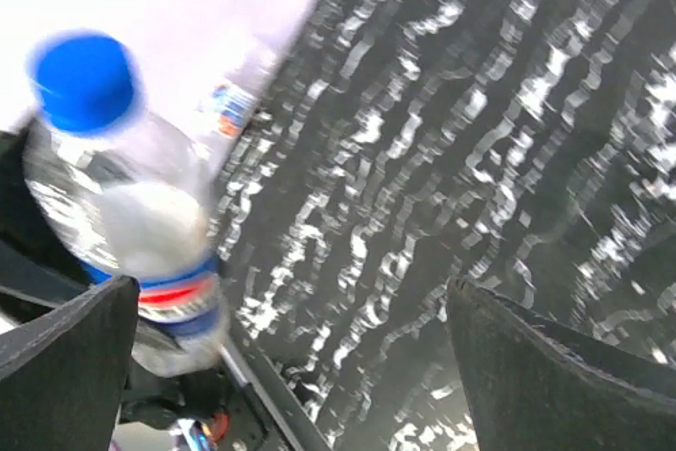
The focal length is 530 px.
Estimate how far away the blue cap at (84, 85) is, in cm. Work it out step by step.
Physical span ~ 3.1 cm
Endpoints: (72, 34), (95, 132)
Span in pixels = sqrt((95 - 72)**2 + (132 - 34)**2) = 101 px
Distance from the camera = focal length * physical span / span in pixels = 530 * 3.1 / 101 = 16.3 cm
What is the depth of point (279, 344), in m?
0.623
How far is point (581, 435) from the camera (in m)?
0.078
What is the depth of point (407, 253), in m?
0.531
